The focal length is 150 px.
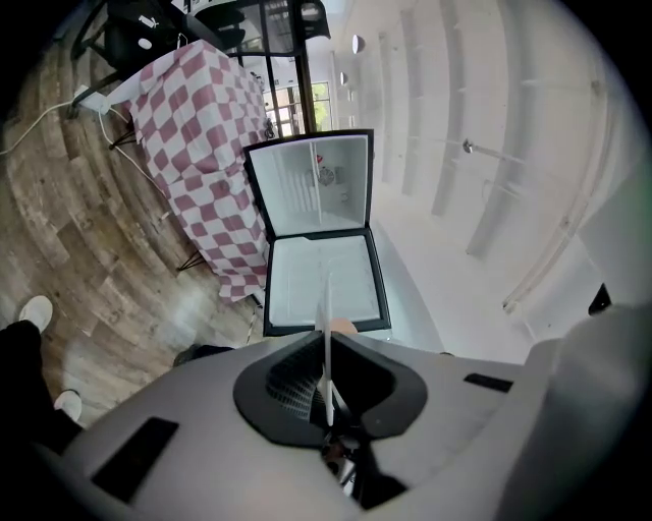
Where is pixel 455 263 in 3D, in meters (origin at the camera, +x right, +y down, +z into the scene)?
(2.359, 0.088, 2.310)

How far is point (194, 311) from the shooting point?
88.6 centimetres

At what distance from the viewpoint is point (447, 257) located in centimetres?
242.3

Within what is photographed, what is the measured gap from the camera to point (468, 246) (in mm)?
2336

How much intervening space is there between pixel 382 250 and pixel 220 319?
9.227 ft

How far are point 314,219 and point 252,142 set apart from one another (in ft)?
1.47

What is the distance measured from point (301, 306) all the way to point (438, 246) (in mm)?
3150

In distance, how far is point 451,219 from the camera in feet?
8.72

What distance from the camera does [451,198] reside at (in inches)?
99.47

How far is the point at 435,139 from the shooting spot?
2264 mm

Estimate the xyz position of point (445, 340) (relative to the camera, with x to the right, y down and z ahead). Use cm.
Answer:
(162.6, 112.0, 163.2)

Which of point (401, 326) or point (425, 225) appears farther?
point (425, 225)

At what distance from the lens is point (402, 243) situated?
9.426ft

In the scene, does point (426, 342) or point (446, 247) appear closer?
point (426, 342)

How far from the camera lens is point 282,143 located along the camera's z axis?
1.424 feet

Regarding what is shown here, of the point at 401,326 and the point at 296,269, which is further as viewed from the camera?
the point at 401,326

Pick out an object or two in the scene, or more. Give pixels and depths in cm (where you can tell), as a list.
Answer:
- egg (344, 327)
- plate (327, 346): 9.8 cm

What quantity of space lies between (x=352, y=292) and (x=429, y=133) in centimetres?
386.8
